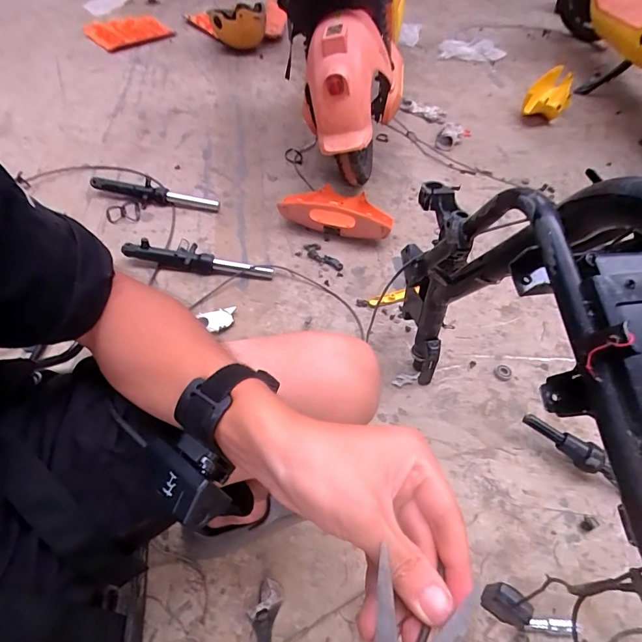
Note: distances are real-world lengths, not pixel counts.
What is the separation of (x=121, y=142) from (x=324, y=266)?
0.82m

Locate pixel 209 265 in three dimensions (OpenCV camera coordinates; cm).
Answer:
(-26.4, -13.0, 96.2)

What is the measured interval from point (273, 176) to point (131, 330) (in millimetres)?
1048

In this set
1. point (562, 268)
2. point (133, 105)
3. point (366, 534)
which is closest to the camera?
point (366, 534)

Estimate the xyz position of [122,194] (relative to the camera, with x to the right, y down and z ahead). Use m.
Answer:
(-0.537, -0.342, 1.098)

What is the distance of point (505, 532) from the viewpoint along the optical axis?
67.3cm

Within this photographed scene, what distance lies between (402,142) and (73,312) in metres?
1.50

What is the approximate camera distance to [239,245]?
1054 mm

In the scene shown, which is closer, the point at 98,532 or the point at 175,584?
the point at 98,532

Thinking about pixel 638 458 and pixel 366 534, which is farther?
pixel 638 458

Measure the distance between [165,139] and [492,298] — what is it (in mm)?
1124

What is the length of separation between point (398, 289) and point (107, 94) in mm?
1307

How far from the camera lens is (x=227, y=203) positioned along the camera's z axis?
3.735 feet

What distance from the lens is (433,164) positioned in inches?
57.71

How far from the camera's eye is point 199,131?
1.35 m

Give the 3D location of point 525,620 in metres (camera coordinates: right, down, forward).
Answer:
(0.254, 0.371, 0.504)

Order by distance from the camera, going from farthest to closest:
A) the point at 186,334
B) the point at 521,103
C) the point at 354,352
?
the point at 521,103 → the point at 354,352 → the point at 186,334

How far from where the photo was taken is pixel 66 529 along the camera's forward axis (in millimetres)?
338

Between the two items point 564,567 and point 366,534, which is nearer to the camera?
point 366,534

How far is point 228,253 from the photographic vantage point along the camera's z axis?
104.8 cm

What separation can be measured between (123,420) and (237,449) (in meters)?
0.13

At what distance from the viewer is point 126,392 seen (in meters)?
0.32

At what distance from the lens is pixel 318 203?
101.9cm
